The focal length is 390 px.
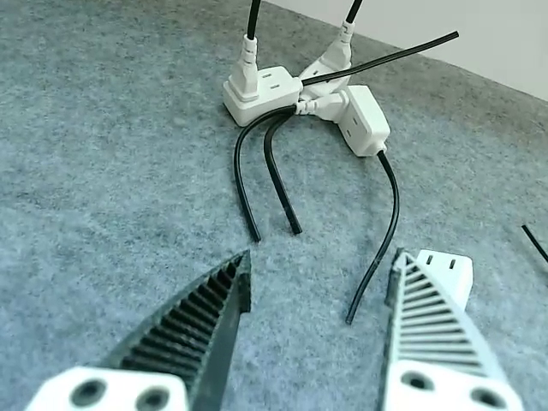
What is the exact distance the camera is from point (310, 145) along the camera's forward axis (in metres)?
0.281

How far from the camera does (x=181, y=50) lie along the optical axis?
0.327 meters

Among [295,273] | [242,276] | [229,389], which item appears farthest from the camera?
[295,273]

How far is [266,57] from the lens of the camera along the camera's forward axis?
33.1 cm

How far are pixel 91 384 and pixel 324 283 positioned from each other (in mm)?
154

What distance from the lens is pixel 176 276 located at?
19.8 cm

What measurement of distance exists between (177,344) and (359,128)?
0.217 m

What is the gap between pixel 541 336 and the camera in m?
0.224

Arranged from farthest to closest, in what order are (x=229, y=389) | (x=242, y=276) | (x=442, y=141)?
1. (x=442, y=141)
2. (x=229, y=389)
3. (x=242, y=276)

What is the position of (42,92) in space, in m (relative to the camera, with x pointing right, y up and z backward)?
(-0.157, 0.078, -0.261)

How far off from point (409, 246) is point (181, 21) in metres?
0.282

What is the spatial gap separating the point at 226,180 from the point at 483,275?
0.566 feet

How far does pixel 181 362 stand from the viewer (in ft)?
0.279

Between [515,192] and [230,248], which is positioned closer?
[230,248]

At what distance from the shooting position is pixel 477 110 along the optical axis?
0.368 meters

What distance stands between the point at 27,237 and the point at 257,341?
12.6cm

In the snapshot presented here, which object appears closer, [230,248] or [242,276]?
[242,276]

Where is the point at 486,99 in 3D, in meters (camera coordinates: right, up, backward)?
(0.210, 0.106, -0.385)

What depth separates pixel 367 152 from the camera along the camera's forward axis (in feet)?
0.906

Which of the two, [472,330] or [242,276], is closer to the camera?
[472,330]

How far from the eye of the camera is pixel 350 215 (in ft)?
0.817

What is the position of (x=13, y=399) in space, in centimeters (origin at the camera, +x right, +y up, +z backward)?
(-10.3, -7.6, -15.1)

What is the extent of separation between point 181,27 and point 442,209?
10.65 inches
